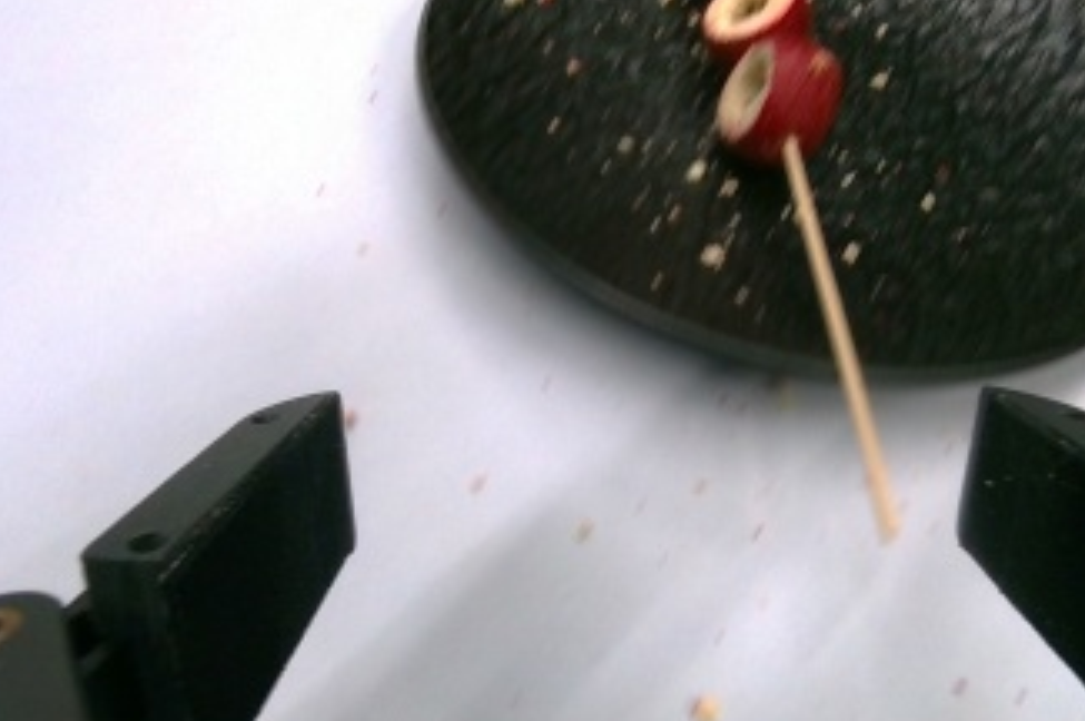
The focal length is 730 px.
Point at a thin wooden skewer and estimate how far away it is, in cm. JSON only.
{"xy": [832, 312], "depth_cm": 15.6}
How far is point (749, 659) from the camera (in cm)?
13.8
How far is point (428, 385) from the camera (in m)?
0.16
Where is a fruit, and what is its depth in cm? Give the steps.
Position in the image: (779, 98)
Edge pixels: (752, 157), (810, 41)
Size in pixels = √((810 − 752)² + (157 − 41)²) = 130 px
True size ≈ 3.1 cm
Depth = focal length × true size / size in pixels = 730 × 3.1 / 130 = 17.4 cm
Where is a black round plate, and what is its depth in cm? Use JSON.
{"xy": [999, 168], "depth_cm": 19.7}
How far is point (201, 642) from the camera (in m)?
0.07
